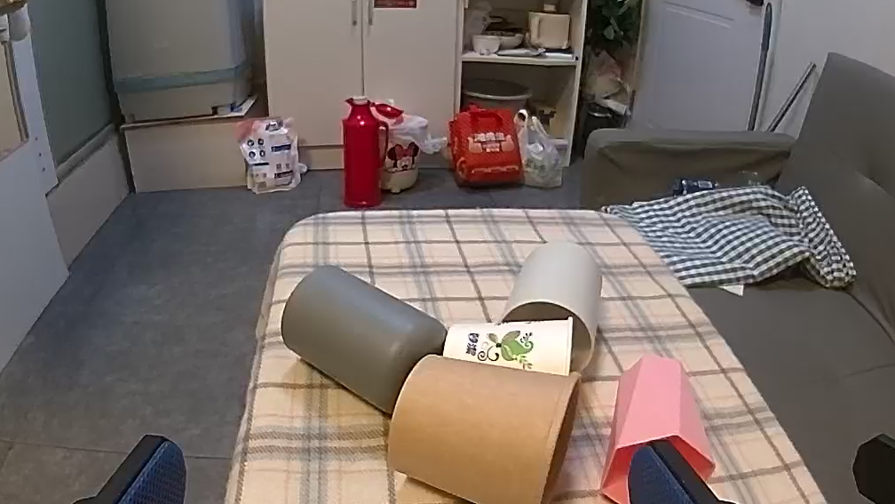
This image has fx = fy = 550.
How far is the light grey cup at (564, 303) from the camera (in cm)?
40.2
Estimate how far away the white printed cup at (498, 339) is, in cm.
34.9
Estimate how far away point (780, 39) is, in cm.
113.7
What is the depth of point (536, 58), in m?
1.920
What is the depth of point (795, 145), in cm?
102.8
